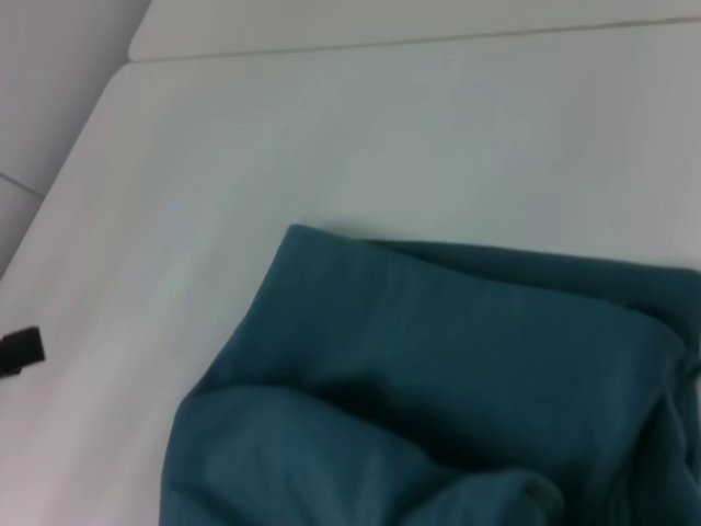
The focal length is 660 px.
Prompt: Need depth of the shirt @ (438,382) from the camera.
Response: Around 0.343 meters.

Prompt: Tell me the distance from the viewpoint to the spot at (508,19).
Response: The depth is 0.423 meters.

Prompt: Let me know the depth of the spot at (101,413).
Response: About 0.505 meters from the camera.

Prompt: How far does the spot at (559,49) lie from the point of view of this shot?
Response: Depth: 0.389 meters.

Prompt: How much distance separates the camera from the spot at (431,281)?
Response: Roughly 0.371 meters.

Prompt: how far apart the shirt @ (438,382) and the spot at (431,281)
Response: approx 0.059 meters

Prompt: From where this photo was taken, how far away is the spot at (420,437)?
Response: Approximately 0.336 meters.

